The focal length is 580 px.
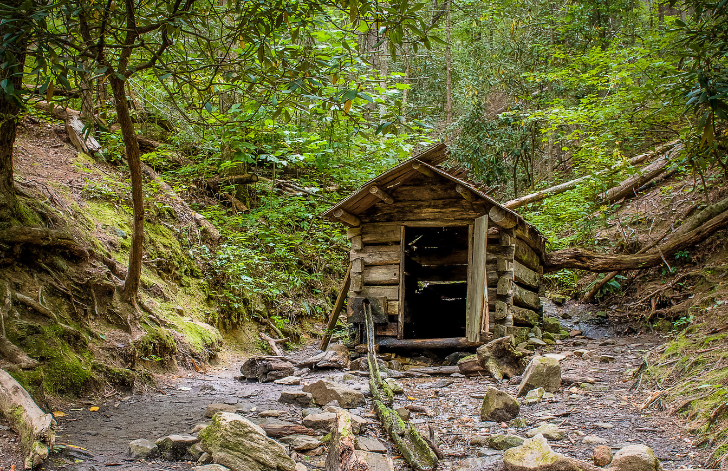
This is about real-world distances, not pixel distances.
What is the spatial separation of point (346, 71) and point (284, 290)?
23.3 ft

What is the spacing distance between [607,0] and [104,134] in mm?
14393

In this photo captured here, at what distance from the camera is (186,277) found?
29.7ft

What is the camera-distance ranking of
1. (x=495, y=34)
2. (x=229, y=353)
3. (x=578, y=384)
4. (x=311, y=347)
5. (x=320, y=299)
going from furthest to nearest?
(x=495, y=34)
(x=320, y=299)
(x=311, y=347)
(x=229, y=353)
(x=578, y=384)

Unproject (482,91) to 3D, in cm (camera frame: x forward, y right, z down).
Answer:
(1932, 360, -444)

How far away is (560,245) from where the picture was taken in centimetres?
1373

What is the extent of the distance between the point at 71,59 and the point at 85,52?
0.12m

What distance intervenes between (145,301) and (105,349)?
5.08 feet

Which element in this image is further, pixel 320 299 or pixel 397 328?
pixel 320 299

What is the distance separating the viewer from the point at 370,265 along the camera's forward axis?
30.5 feet

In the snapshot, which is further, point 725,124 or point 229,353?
point 229,353

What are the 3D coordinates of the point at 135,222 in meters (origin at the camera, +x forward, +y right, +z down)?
(6.20, -2.54, -0.13)

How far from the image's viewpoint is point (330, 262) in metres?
13.4

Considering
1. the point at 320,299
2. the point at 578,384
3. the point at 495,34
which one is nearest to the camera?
the point at 578,384

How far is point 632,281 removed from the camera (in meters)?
10.9

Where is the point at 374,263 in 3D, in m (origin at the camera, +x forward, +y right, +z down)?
(9.28, 0.12, 0.48)

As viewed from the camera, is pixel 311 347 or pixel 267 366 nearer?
pixel 267 366

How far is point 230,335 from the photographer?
31.5 ft

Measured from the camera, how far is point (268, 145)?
11079mm

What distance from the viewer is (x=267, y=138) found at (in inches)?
476

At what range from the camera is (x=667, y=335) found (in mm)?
8527

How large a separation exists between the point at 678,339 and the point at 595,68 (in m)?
9.26

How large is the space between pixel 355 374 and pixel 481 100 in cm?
1284
